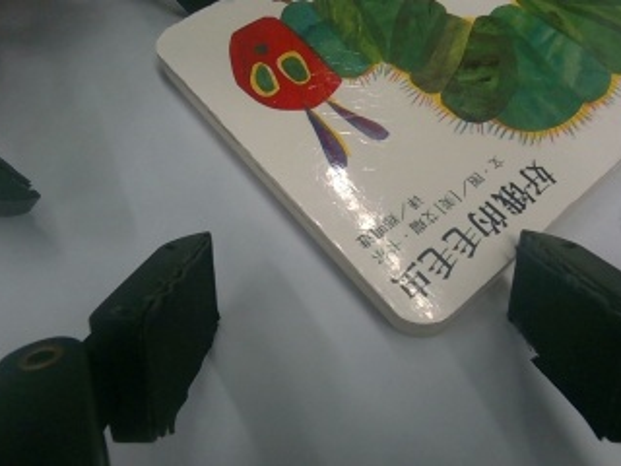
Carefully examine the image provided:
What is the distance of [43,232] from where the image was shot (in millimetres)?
122

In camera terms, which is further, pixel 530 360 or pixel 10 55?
pixel 10 55

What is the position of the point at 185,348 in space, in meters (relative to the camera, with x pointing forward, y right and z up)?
(0.072, -0.021, -0.019)

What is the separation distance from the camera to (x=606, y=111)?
0.108 meters

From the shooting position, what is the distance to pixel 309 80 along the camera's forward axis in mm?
118

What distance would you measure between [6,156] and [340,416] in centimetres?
12.9

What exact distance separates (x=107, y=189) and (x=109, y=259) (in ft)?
0.078

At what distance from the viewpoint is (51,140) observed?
138 millimetres

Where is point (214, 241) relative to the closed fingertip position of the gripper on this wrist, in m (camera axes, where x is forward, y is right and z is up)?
(0.005, -0.039, 0.004)

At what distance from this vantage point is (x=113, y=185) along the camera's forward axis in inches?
5.04

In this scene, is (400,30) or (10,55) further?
(10,55)

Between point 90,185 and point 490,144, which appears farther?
point 90,185

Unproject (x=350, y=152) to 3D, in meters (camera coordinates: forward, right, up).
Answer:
(0.105, 0.010, 0.020)

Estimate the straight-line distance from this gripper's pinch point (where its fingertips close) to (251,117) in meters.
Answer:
0.047

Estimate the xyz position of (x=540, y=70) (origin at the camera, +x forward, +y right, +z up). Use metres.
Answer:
(0.116, 0.065, 0.046)

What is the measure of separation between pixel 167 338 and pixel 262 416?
4.0 cm

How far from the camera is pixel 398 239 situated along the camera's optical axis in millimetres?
94

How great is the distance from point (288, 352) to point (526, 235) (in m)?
0.059

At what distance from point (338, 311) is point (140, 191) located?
0.226 ft

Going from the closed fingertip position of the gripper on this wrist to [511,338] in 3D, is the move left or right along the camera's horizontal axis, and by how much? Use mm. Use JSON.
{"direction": "right", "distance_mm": 32}

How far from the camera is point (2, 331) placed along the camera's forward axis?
109mm

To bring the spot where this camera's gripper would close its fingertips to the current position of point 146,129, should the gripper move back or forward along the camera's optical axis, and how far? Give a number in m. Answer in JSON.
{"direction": "forward", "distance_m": 0.026}

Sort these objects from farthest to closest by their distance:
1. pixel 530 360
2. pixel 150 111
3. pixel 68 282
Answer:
pixel 150 111, pixel 68 282, pixel 530 360

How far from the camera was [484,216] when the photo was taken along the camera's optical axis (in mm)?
96

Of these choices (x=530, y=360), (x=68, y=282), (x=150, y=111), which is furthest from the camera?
(x=150, y=111)

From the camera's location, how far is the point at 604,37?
0.124m
